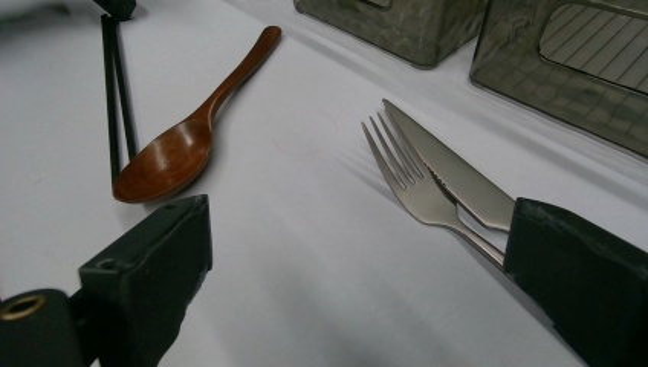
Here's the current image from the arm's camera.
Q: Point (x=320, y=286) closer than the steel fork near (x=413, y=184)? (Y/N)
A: Y
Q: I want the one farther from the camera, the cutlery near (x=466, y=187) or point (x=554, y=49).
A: point (x=554, y=49)
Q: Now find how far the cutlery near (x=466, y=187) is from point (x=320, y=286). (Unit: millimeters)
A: roughly 88mm
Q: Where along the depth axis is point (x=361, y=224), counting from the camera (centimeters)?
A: roughly 16.0cm
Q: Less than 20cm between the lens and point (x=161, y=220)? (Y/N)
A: Y
